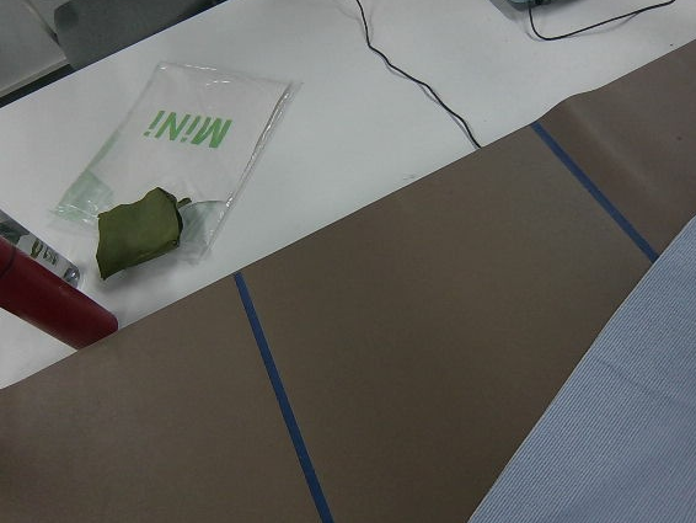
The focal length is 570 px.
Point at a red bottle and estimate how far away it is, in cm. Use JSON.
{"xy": [43, 303], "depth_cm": 67.3}
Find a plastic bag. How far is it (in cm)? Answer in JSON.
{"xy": [172, 163], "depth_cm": 93.2}
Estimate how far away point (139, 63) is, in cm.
108.5
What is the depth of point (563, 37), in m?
0.914
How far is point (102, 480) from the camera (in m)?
0.577
